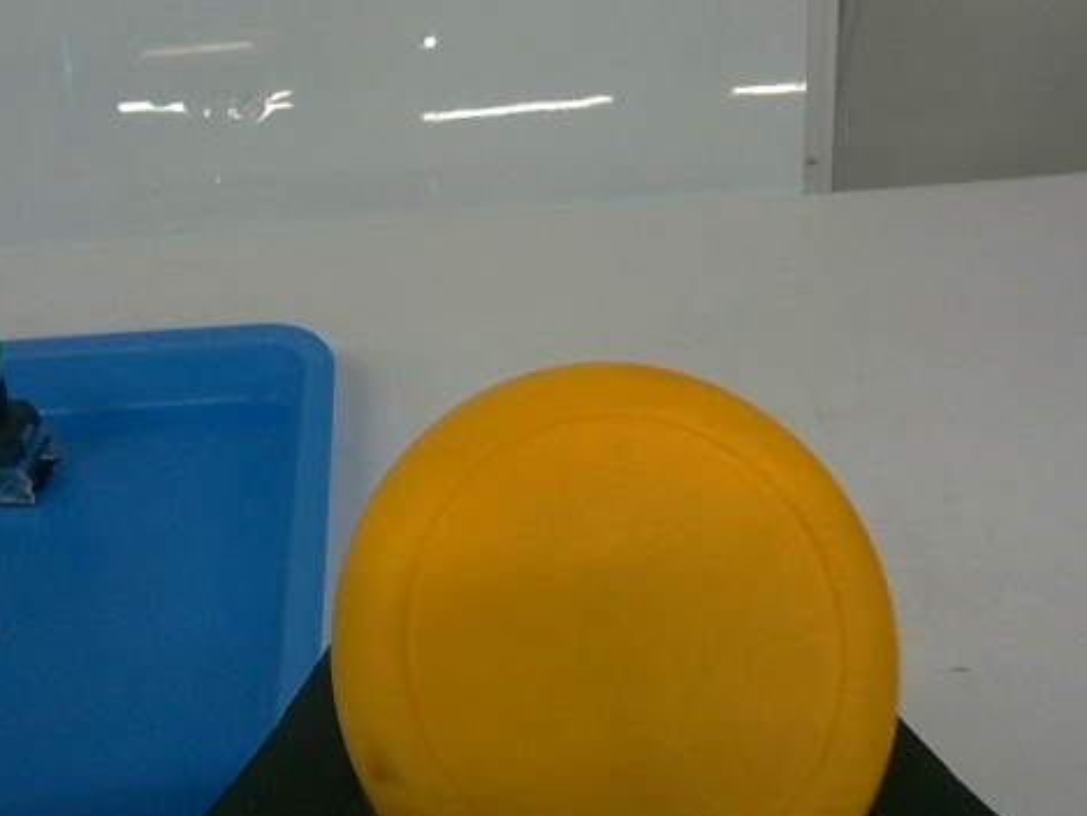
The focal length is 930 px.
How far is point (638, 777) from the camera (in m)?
0.061
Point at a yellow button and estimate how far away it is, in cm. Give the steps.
Pixel: (617, 657)
Endpoints: (334, 625), (893, 625)
Size in the image = 893 - 334 = 559 px
Physical size ≈ 4.0 cm
Distance from the camera = focal length · physical size / size in the image = 930 · 4.0 / 559 = 6.7 cm
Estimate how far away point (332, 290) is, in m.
0.536
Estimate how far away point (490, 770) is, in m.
0.062
